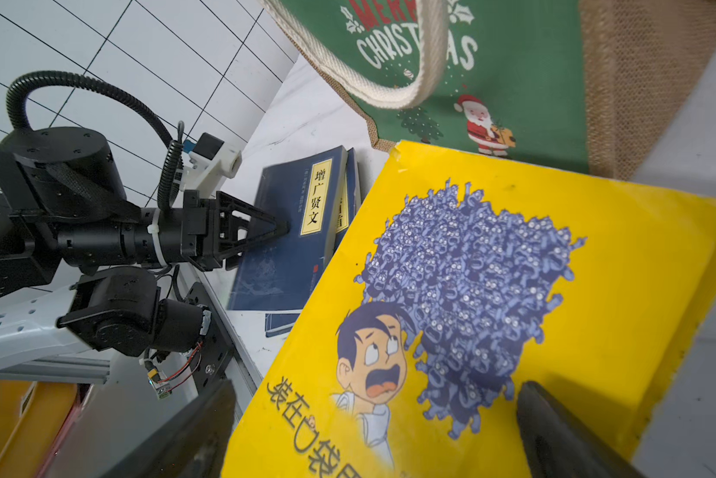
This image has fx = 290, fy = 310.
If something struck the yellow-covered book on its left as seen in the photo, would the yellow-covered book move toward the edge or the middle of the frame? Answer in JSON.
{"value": "the edge"}
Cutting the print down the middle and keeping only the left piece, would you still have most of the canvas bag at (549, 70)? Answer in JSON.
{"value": "no"}
